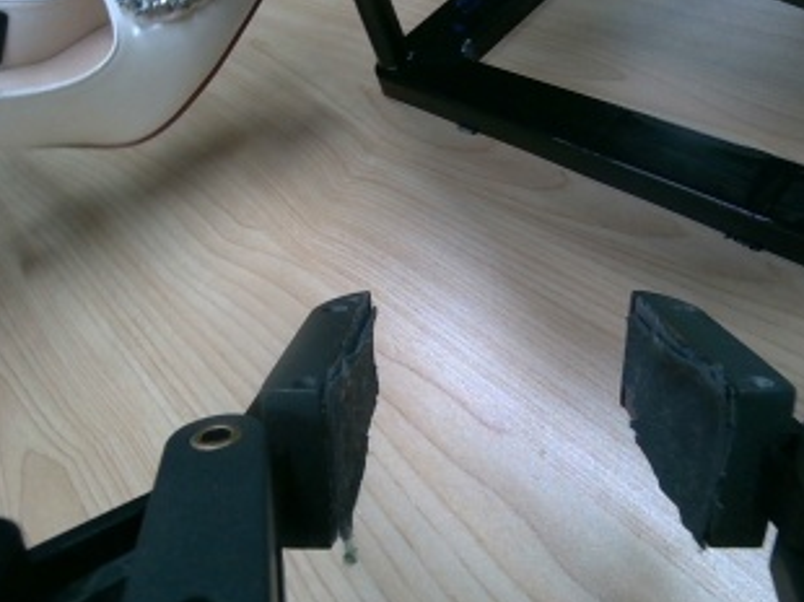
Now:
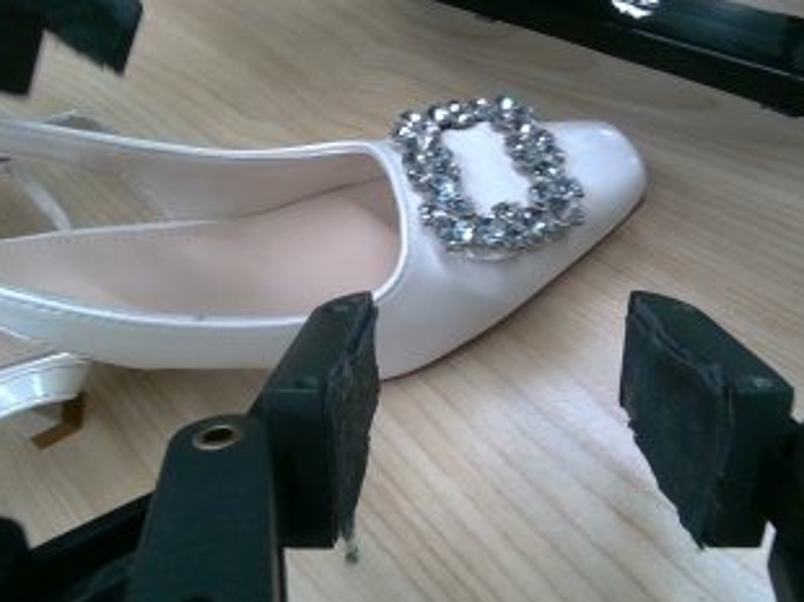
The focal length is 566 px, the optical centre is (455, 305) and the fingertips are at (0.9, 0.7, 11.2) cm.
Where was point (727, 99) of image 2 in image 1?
[692, 227]
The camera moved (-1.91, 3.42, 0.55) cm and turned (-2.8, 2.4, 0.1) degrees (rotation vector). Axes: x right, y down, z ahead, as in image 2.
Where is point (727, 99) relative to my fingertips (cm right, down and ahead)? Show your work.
Match in image 1: (692, 227)
Lens distortion: small
Without the rotation = (692, 227) rotated by (2.8, -2.4, -0.1) degrees = (666, 200)
Disparity in y = 200 - 99 = 101 px
Pixels from centre = 200 - 305 = -105 px
Depth = (focal length × move down - pixels from centre × move ahead) / disparity = (566 × 3.42 - (-105) × 0.55) / 101 = (1935.72 - (-57.75)) / 101 = 1993.47 / 101 = 19.7 cm
Right of the camera = (x - centre x) × depth / focal length = (727 - 455) × 19.7 / 566 = 9.5 cm
Down from the camera = (y - centre y) × depth / focal length = (99 - 305) × 19.7 / 566 = -7.2 cm
Offset = (right, down, depth) - fingertips = (9.5, -7.2, 19.7) - (0.9, 0.7, 11.2) = (8.6, -7.9, 8.5) cm
Is that point where the fingertips would close? no
